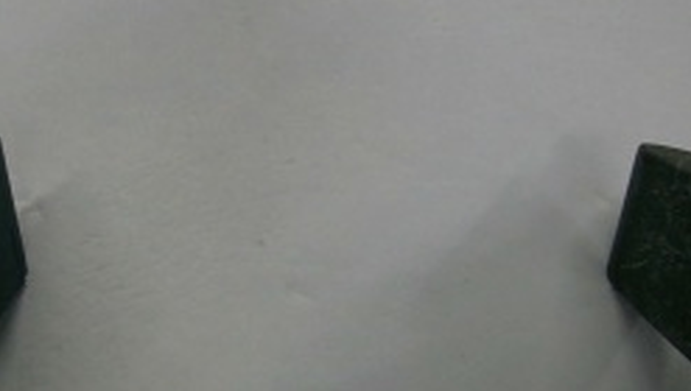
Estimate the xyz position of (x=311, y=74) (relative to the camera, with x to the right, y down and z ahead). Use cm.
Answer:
(-0.8, -2.9, 14.3)

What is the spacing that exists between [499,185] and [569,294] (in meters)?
0.03

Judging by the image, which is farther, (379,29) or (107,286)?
(379,29)

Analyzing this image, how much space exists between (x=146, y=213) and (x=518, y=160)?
0.282 ft

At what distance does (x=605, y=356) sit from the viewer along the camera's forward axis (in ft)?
0.46

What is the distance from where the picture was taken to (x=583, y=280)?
142mm

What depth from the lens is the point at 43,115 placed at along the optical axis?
0.13 metres

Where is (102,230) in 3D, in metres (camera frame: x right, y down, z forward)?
(-0.053, 0.008, 0.128)

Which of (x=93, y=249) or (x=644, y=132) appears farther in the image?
(x=644, y=132)

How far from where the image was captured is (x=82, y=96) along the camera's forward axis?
0.13 metres

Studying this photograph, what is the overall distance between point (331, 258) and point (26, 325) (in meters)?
0.07

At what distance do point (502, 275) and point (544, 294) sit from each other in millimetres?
10

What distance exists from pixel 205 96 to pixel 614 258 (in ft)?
0.31

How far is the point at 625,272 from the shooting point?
118 mm

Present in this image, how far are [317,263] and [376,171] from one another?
2.5 cm

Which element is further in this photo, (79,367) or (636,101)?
(636,101)

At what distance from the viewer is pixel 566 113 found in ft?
0.49

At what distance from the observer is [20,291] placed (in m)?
0.12

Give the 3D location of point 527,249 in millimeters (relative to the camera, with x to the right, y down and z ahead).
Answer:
(40, 12, 142)

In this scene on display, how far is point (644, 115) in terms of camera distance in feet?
0.51

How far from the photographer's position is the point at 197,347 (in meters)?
0.13
